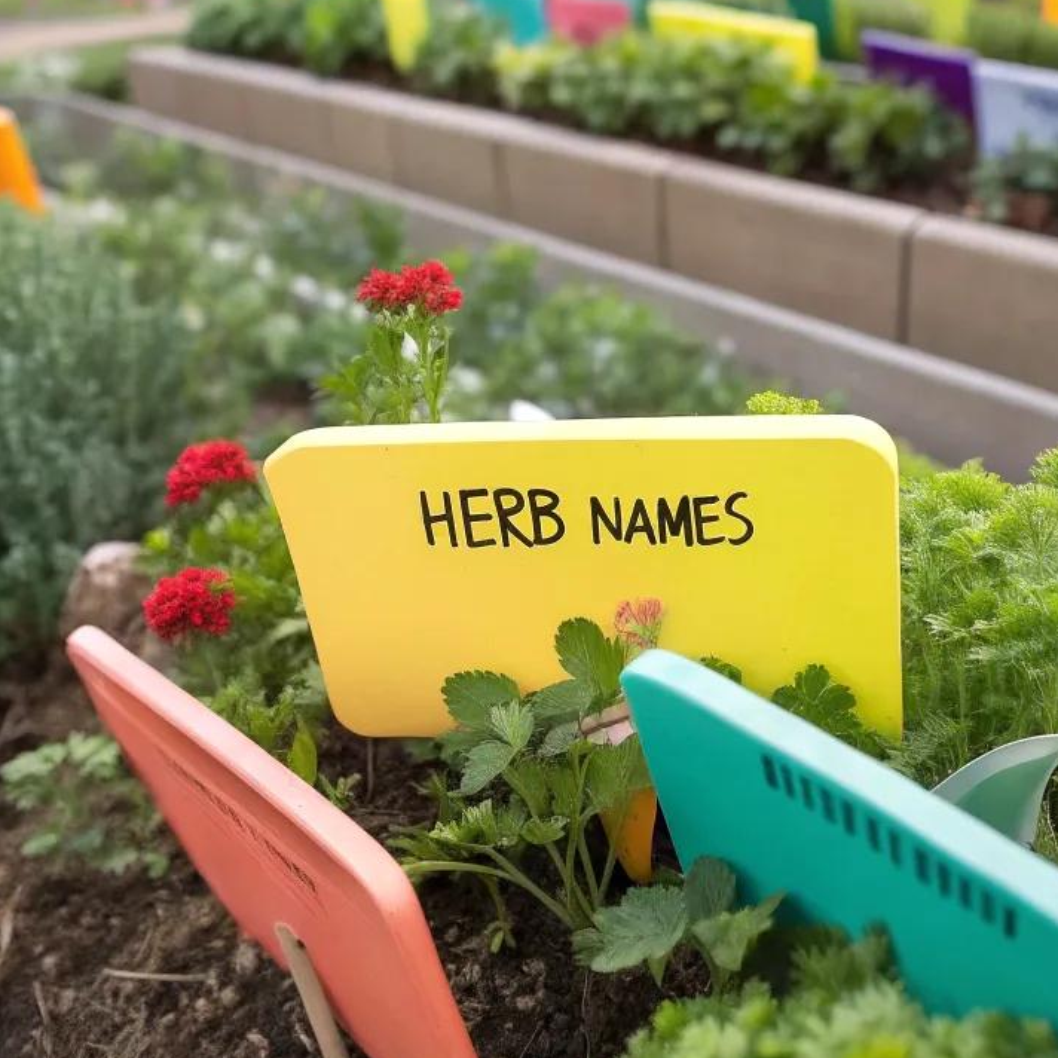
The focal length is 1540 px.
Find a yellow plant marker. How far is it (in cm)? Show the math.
Position in the image: (592, 550)
Edge pixels: (296, 555), (898, 546)
Span in pixels = sqrt((898 - 296)**2 + (555 - 546)**2) = 602 px
True span ~ 13.3 cm
Distance from the camera = focal length * true span / span in pixels = 1540 * 13.3 / 602 = 34.0 cm
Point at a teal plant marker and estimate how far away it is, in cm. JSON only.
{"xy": [1018, 966], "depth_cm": 24.2}
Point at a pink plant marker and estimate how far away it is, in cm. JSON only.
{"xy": [305, 895], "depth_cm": 32.5}
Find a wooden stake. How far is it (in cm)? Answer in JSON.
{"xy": [320, 1018], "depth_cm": 35.1}
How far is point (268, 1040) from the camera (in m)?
0.383
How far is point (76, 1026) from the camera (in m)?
0.406
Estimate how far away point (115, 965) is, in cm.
42.4
